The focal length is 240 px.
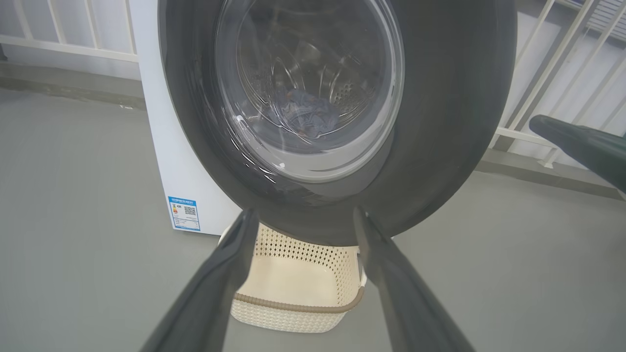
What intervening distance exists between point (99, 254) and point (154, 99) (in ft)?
1.316

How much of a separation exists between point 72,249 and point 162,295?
0.839 ft

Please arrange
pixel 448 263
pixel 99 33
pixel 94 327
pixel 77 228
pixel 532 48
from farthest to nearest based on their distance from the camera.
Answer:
pixel 532 48, pixel 99 33, pixel 448 263, pixel 77 228, pixel 94 327

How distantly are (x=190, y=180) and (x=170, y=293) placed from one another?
24.0 centimetres

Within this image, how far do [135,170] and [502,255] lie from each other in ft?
4.051

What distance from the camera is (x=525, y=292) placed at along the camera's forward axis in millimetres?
650

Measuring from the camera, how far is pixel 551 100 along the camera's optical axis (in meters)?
1.287

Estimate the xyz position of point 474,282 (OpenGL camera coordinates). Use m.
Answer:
(0.454, -0.312, -0.651)

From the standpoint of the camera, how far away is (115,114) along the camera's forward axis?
93.7 cm

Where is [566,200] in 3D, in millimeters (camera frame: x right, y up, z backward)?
(1374, -154, -1218)

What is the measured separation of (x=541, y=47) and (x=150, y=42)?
65.09 inches

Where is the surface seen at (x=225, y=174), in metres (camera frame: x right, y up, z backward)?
(-0.158, -0.006, -0.430)

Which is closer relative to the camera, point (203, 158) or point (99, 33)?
point (203, 158)

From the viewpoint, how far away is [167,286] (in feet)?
1.653

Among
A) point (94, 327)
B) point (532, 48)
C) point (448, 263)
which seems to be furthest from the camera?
point (532, 48)

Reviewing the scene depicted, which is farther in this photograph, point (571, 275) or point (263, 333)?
point (571, 275)

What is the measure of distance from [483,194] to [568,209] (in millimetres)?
491

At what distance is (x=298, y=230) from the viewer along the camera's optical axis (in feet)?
1.234

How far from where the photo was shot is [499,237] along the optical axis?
84.3cm

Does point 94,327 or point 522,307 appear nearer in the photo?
point 94,327

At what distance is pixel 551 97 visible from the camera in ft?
4.213

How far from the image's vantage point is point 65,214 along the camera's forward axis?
23.06 inches

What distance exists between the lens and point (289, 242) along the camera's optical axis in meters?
0.586
